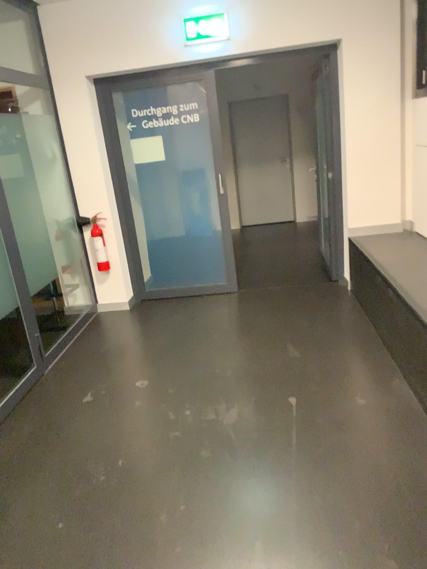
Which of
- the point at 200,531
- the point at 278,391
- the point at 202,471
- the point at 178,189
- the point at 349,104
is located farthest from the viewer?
the point at 178,189

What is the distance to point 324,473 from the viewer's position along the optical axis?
2.05 metres

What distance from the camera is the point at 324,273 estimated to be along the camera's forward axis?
16.3ft

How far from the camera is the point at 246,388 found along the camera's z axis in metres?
2.82

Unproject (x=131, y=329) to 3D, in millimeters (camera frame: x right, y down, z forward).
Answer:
(-680, 425, 3941)

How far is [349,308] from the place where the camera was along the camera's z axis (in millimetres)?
3805

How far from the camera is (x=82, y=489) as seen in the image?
2137mm

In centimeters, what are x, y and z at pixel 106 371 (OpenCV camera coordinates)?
(-73, 64, 326)

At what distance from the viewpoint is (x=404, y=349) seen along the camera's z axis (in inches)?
108

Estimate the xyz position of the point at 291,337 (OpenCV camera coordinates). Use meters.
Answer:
(0.57, 0.43, 3.42)

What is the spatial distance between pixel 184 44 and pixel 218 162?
0.99 meters

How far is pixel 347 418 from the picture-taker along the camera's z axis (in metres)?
2.42

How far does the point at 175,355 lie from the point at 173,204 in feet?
5.18

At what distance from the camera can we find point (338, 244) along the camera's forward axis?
4348mm

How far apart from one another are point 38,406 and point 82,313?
152 centimetres

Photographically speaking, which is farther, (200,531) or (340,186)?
(340,186)

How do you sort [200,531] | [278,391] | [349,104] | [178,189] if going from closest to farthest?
1. [200,531]
2. [278,391]
3. [349,104]
4. [178,189]

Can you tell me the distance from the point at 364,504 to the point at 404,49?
3.34 metres

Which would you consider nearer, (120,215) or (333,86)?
(333,86)

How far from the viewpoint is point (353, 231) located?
4070mm

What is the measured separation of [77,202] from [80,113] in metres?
0.75

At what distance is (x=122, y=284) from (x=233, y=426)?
232 centimetres

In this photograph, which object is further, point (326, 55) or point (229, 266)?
point (229, 266)
